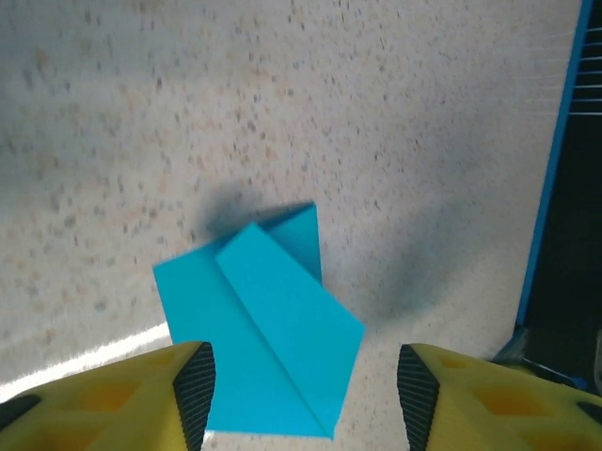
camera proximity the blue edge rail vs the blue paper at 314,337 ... blue paper
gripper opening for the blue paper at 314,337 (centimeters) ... 4
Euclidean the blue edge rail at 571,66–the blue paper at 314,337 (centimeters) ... 55
